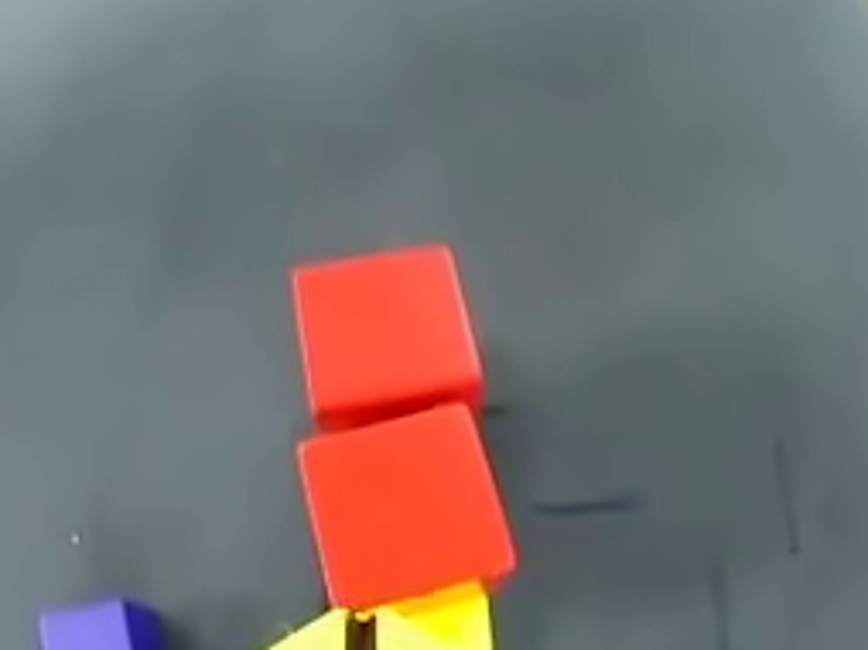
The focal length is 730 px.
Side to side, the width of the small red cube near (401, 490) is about 3.0 cm.
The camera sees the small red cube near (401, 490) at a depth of 11.6 cm.
